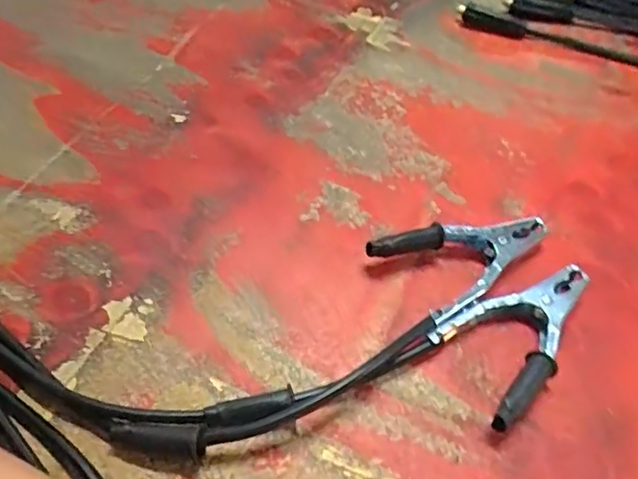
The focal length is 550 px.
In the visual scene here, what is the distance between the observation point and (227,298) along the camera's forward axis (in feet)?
1.394

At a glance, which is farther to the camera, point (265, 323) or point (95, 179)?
point (95, 179)

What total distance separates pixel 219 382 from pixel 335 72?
37.9 cm

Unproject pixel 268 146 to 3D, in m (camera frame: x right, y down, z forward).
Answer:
(-0.051, -0.093, 0.544)

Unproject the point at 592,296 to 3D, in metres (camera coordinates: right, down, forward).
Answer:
(0.211, 0.044, 0.442)

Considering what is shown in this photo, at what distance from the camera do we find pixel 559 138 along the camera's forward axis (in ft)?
1.864

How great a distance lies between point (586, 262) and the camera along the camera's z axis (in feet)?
1.540

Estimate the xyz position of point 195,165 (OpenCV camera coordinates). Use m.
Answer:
(-0.118, -0.071, 0.514)

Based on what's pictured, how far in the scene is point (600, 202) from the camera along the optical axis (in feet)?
1.700

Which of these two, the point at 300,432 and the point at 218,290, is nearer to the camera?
the point at 300,432

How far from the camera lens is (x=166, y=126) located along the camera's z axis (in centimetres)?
53.7

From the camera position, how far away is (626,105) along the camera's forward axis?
59.6 centimetres

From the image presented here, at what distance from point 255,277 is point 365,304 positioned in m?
0.090

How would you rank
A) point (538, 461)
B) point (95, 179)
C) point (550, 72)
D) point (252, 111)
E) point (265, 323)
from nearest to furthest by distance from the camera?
point (538, 461) < point (265, 323) < point (95, 179) < point (252, 111) < point (550, 72)

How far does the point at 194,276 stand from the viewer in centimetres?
43.5

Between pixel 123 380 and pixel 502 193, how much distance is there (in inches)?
14.28

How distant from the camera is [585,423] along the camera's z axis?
38.9cm

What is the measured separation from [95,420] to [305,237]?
0.714 feet

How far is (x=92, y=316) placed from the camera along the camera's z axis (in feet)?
1.343

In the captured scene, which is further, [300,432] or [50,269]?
[50,269]

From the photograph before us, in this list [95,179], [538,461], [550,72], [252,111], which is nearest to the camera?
[538,461]

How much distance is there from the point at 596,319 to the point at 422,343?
0.137m

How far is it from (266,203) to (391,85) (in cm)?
21.2
